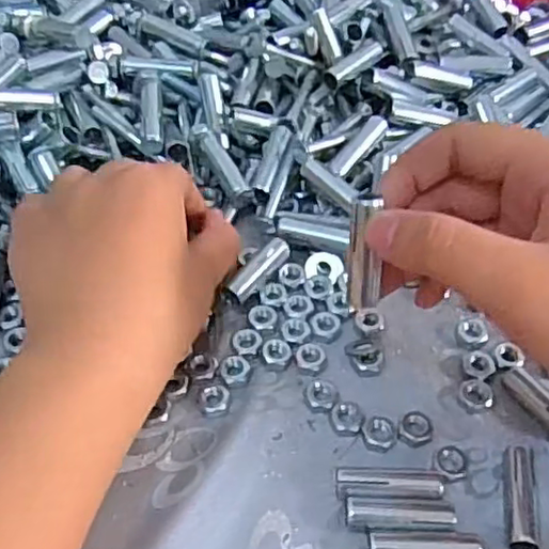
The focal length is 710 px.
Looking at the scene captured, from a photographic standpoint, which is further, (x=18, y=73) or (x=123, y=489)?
(x=18, y=73)

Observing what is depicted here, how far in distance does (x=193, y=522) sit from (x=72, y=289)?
0.316 feet

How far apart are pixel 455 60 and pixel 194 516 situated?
0.288m

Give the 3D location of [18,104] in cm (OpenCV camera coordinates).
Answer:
(-12.7, -8.4, 35.3)

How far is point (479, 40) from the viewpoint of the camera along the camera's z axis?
0.410 meters

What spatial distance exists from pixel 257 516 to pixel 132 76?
0.247 m

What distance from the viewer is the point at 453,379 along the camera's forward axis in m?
0.298

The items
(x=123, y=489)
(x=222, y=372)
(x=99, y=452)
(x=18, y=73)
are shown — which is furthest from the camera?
(x=18, y=73)

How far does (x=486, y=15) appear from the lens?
428 mm

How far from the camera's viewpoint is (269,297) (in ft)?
1.063

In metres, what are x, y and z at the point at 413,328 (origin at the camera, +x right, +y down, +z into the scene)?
(0.062, 0.024, 0.316)

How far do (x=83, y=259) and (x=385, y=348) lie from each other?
0.133 m

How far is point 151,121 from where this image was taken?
364 mm

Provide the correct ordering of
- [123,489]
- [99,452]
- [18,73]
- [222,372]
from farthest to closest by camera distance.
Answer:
[18,73] > [222,372] > [123,489] > [99,452]

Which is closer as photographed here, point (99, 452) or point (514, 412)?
point (99, 452)

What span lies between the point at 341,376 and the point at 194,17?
249mm

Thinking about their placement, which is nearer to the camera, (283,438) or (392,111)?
(283,438)

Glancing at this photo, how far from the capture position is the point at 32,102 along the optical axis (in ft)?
1.174

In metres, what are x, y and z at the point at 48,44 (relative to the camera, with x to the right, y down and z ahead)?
(-0.128, -0.130, 0.405)

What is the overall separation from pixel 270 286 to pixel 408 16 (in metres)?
0.193

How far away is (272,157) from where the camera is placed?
36.0cm

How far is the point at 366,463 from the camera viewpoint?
0.897 feet

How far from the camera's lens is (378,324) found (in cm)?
31.4
